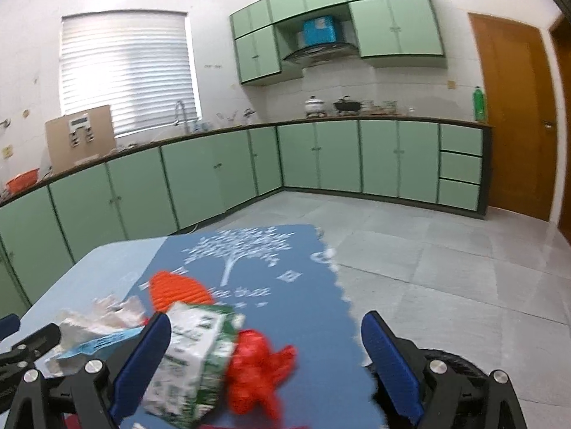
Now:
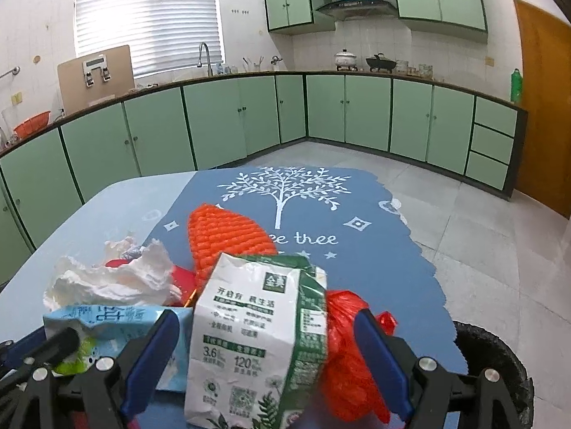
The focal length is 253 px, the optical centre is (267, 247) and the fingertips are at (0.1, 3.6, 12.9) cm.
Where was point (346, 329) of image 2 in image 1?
[246, 354]
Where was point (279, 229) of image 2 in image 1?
[225, 285]
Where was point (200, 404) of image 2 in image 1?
[150, 396]
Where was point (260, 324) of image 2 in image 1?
[187, 346]
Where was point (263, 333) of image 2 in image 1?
[187, 351]
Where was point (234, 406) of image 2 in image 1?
[168, 397]
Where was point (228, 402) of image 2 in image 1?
[165, 394]
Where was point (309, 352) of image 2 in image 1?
[215, 366]
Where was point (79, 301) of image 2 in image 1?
[79, 340]
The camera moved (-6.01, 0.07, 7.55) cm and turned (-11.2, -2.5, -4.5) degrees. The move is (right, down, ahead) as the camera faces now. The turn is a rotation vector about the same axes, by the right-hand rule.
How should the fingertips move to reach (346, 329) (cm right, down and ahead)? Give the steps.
Same point in image 1: (246, 354)
Lens distortion: too large to triangulate
Depth by eye: about 13.3 cm
Right of the camera: about 4.5 cm
Down from the camera: about 4.7 cm
From the fingertips = (right, down, depth) - fingertips = (4.5, 4.7, 13.3) - (0.1, 3.6, 12.9) = (4.4, 1.1, 0.4) cm
If I closed now, would that point be between the fingertips? maybe
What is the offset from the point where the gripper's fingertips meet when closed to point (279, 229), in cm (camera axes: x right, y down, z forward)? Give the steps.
Same point in image 1: (225, 285)
Lens distortion: small
With the camera's turn undone = (225, 285) rotated by (11.2, 2.5, 4.5) degrees = (236, 232)
Parallax in x = 236 - 279 = -43 px
Pixels from centre = 236 - 267 = -31 px
Depth = (focal length * move right - pixels from centre * move ahead) / parallax = (253 * (-6.01) - (-31) * 7.55) / (-43) = (-1520.53 - (-234.05)) / (-43) = -1286.48 / (-43) = 29.9 cm
Right of the camera = (x - centre x) * depth / focal length = (279 - 267) * 29.9 / 253 = 1.4 cm
Down from the camera = (y - centre y) * depth / focal length = (229 - 247) * 29.9 / 253 = -2.1 cm
From the fingertips = (right, down, depth) - fingertips = (1.4, -2.1, 29.9) - (0.1, 3.6, 12.9) = (1.3, -5.7, 17.0) cm
If I closed now, would that point be between the fingertips? no
